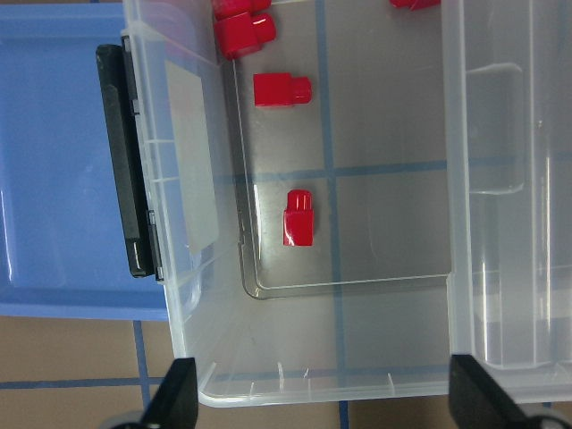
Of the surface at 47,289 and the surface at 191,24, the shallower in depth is the surface at 191,24.
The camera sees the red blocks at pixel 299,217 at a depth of 43.1 centimetres.
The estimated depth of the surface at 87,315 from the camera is 46.8 centimetres.
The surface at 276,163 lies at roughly 45.7 centimetres from the camera.
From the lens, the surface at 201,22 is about 39.5 centimetres away.
